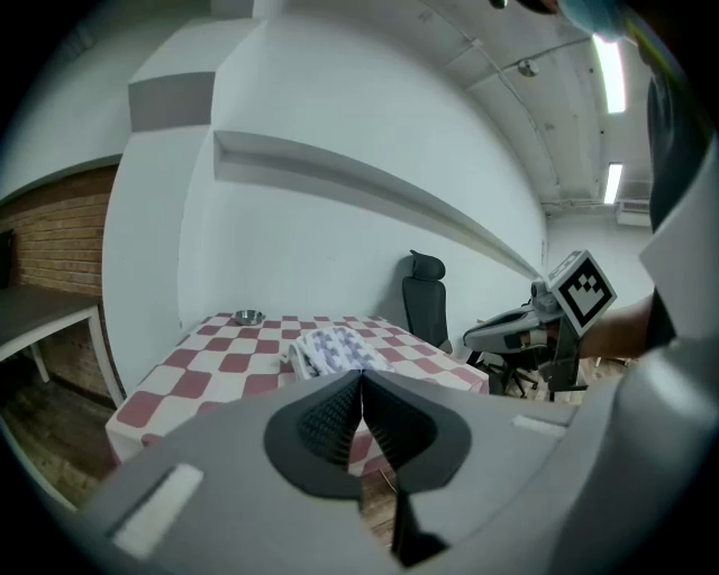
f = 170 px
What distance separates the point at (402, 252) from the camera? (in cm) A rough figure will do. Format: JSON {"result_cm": 100}
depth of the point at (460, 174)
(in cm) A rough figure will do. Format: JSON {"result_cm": 95}
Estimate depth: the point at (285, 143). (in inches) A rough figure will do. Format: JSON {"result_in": 21}
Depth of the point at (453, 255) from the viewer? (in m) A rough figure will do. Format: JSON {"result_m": 1.23}
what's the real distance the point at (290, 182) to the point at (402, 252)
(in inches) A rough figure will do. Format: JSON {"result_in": 28}
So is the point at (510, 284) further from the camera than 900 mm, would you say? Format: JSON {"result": true}
